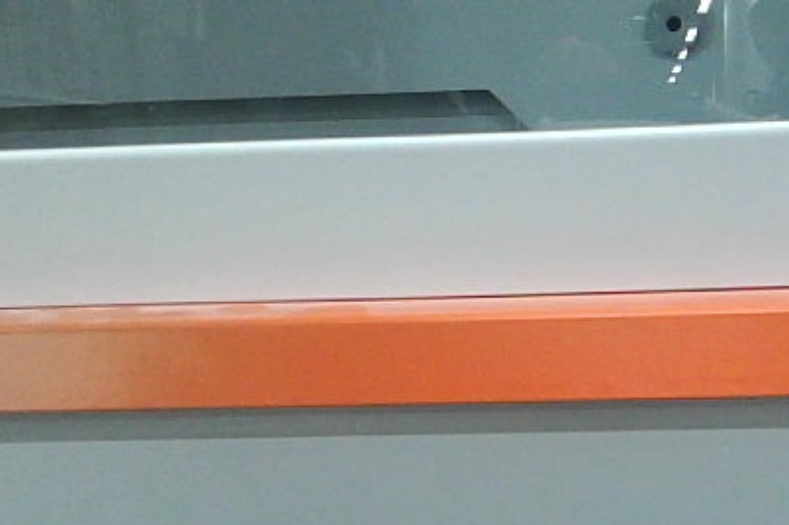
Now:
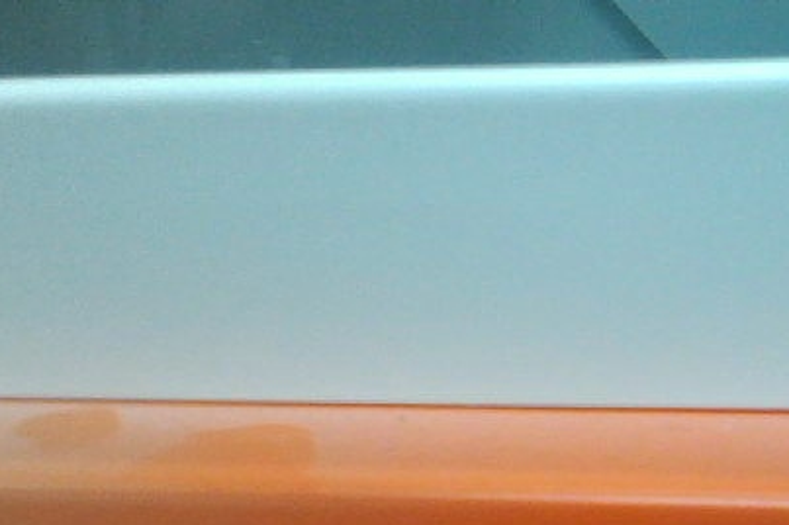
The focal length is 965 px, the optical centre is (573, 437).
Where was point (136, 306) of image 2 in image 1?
[269, 251]
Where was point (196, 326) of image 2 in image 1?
[299, 259]
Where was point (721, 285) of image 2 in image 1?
[546, 229]
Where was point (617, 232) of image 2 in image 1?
[498, 206]
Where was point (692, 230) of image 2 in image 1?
[531, 204]
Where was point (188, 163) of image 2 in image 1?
[301, 180]
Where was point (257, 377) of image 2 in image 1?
[327, 284]
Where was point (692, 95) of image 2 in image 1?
[527, 145]
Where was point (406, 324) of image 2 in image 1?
[401, 254]
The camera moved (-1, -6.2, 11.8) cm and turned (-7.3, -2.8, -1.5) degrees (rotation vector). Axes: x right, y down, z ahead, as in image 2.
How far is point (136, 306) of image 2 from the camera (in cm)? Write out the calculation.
In image 1: (269, 251)
Lens distortion: small
Corrected for the turn = (269, 251) rotated by (7.3, 2.8, 1.5) degrees = (317, 116)
Disparity in y = 116 − 306 = -190 px
Pixels from centre = 116 − 437 = -321 px
Depth = (focal length × move down − pixels from centre × move ahead) / disparity = (965 × (-6.2) − (-321) × 11.8) / (-190) = (-5983 − (-3787.8)) / (-190) = -2195.2 / (-190) = 11.6 cm
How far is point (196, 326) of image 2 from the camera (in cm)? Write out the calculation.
In image 1: (299, 259)
Lens distortion: small
Corrected for the turn = (299, 259) rotated by (7.3, 2.8, 1.5) degrees = (348, 124)
Disparity in y = 124 − 326 = -202 px
Pixels from centre = 124 − 437 = -313 px
Depth = (focal length × move down − pixels from centre × move ahead) / disparity = (965 × (-6.2) − (-313) × 11.8) / (-202) = (-5983 − (-3693.4)) / (-202) = -2289.6 / (-202) = 11.3 cm
